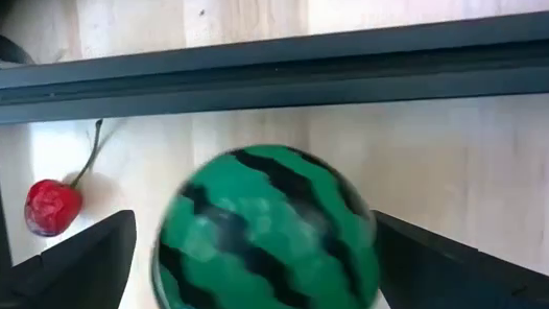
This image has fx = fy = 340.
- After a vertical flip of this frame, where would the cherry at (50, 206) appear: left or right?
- Left
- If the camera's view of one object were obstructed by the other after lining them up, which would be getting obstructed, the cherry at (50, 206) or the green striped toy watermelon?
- The cherry
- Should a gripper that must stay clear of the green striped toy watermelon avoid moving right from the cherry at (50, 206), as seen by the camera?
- Yes
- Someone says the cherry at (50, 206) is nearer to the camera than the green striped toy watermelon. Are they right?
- No
